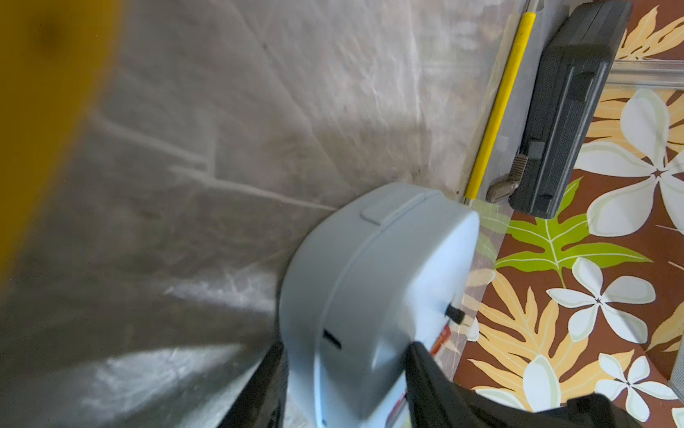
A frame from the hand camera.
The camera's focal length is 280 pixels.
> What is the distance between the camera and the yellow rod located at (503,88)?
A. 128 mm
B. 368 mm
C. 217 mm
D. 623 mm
C
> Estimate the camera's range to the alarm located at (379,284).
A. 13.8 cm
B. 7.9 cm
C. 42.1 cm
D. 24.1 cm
B
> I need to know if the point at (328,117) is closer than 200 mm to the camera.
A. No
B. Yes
B
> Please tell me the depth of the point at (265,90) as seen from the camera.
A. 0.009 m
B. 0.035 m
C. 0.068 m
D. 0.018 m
C
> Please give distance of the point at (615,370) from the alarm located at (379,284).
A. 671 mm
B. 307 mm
A
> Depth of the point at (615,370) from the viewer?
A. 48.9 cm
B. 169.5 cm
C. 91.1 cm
A
